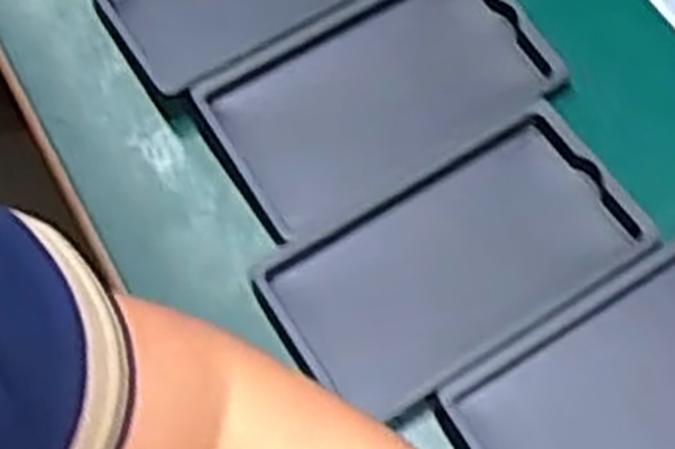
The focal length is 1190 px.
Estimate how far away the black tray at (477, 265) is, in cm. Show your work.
Edges: (300, 357), (595, 157)
Actual size ≈ 15.5 cm
Size in the image = √((595 − 300)² + (357 − 157)²) = 356 px
Depth = focal length × actual size / size in the image = 1190 × 15.5 / 356 = 51.8 cm
